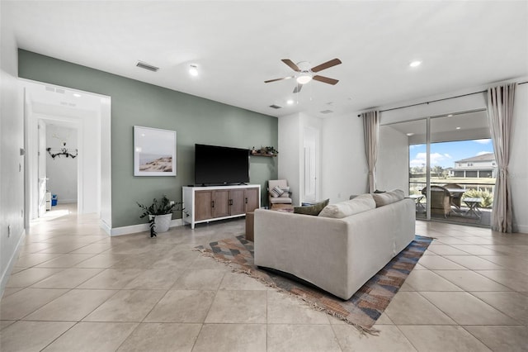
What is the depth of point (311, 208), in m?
2.236
